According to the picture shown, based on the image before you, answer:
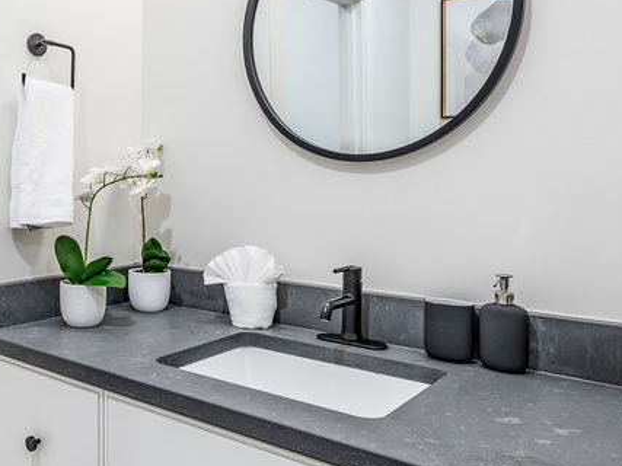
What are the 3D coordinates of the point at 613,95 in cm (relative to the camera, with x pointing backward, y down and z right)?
(-127, -25, 51)

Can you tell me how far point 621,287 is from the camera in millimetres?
1293

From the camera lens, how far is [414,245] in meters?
1.48

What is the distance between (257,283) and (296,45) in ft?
1.86

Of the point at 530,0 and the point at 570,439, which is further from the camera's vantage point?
the point at 530,0

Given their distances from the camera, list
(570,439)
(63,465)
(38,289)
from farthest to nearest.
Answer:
(38,289) > (63,465) > (570,439)

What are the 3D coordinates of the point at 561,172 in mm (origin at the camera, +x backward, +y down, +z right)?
(-1323, -117, 440)

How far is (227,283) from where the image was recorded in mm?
1571

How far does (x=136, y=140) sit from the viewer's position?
5.97ft

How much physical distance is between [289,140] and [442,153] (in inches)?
14.4

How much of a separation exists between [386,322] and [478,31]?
2.03 feet

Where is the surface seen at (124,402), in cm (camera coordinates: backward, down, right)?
(-118, 30, -34)

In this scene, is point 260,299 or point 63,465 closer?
point 63,465

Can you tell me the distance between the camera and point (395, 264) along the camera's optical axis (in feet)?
4.92

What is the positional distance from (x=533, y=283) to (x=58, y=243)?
1.00 metres

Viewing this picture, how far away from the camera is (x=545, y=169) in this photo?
1.34 m

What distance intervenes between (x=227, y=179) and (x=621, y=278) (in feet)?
2.88

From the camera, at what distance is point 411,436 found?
38.2 inches

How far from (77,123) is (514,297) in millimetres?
1086

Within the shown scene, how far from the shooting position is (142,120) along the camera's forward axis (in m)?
1.83

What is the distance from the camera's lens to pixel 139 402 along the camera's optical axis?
1.16 m

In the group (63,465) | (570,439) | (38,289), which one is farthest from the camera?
(38,289)

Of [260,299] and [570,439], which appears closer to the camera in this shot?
[570,439]
